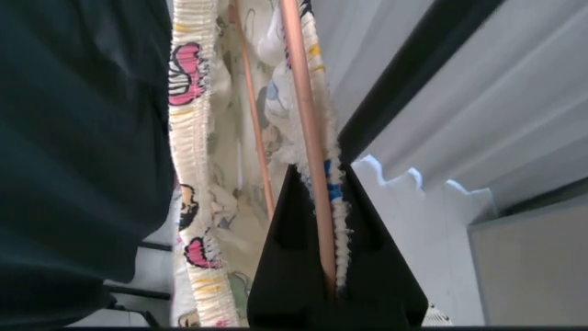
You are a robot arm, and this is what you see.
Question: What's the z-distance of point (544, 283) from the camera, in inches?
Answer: The camera is 39.1 inches from point (544, 283).

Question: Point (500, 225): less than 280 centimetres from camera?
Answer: Yes.

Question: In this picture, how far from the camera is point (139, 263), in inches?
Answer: Maybe 36.8 inches.

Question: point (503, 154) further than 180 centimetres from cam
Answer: No.

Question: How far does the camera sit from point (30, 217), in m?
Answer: Around 0.326 metres.

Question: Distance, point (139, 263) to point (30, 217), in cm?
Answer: I get 69.1 centimetres.

